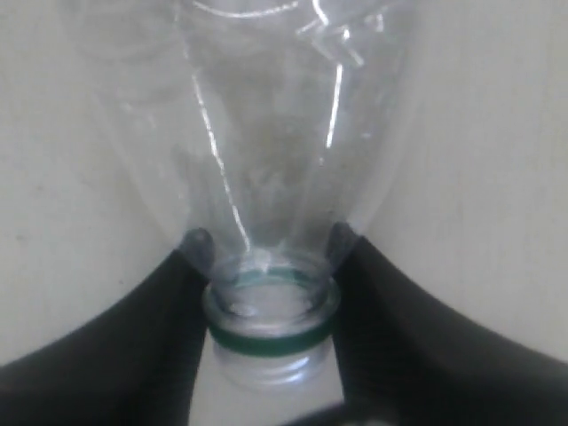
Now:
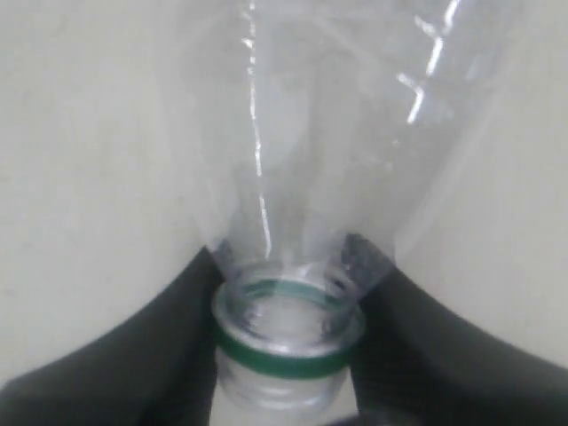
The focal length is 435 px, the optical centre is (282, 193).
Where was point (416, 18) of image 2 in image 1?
out of view
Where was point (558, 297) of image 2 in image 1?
out of view
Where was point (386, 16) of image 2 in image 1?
out of view
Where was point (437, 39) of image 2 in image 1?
out of view
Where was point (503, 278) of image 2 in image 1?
[524, 223]
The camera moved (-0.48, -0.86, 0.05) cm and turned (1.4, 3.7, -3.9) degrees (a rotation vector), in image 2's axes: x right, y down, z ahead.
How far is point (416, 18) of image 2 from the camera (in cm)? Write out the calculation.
Same point in image 1: out of view, so can't triangulate
Depth ≈ 11.7 cm
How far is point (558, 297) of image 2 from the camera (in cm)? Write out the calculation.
Same point in image 1: out of view, so can't triangulate
Depth ≈ 12.7 cm
